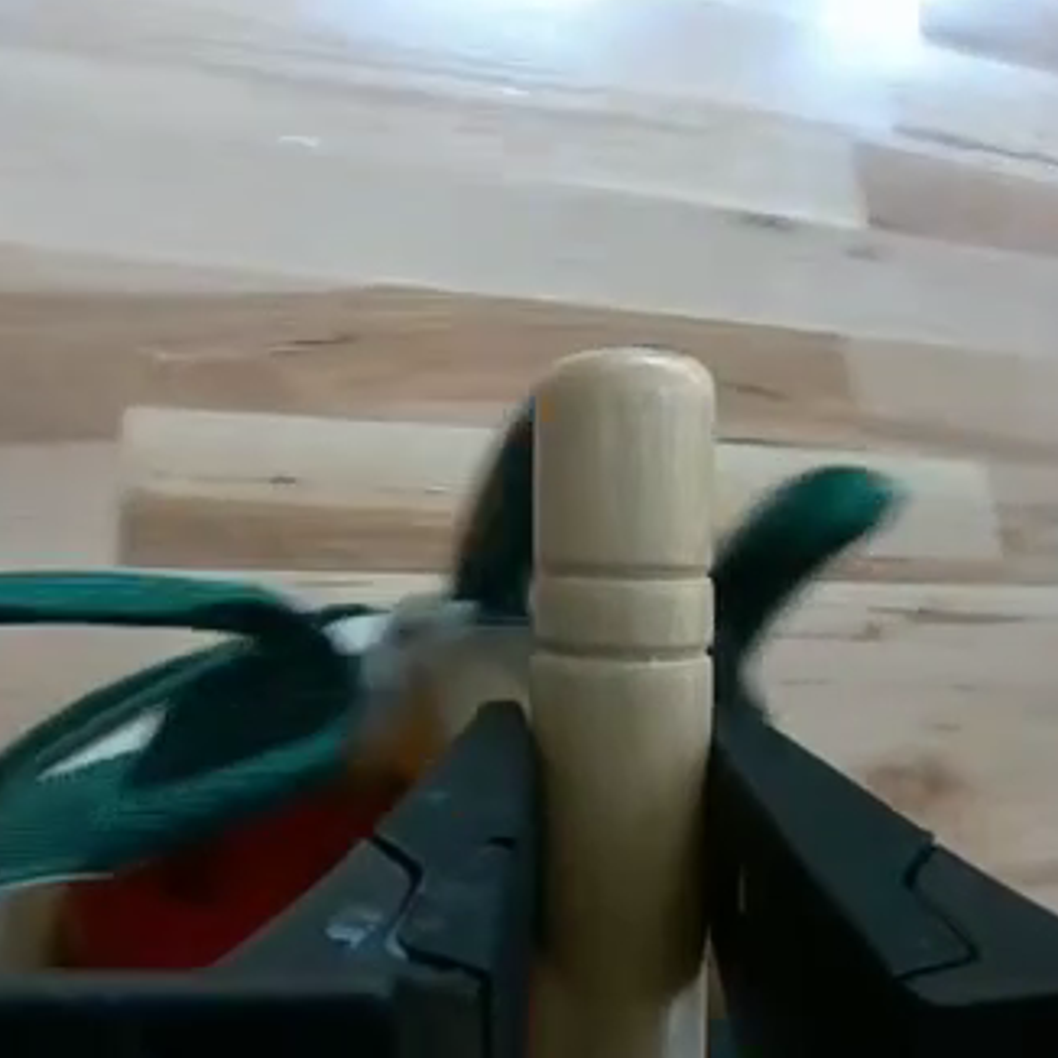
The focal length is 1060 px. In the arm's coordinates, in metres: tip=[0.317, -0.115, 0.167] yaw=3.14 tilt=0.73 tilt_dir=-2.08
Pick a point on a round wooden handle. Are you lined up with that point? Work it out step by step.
Round wooden handle: pixel (624, 838)
Spot straight below the gripper: (285, 821)
Error right in the image ~ -0.007 m, ignoring height (the point only appears right of the landing spot because of the viewpoint)
Error up in the image ~ -0.009 m
Image right, in the arm's axes = (cos(yaw), sin(yaw)) = (cos(3.14), sin(3.14)) = (-1.000, 0.002)
Image up, in the arm's axes = (-sin(yaw), cos(yaw)) = (-0.002, -1.000)
Move = error right * image right + error up * image up = -0.007 * (-1.000, 0.002) + (-0.009) * (-0.002, -1.000) = (0.007, 0.009) m
Goal = tip + move = (0.317, -0.115) + (0.007, 0.009) = (0.324, -0.106) m
Distance to move = sqrt(0.007**2 + 0.009**2) = 0.011 m
Lined up (within 0.02 m)? 0.011 < 0.02, so yes
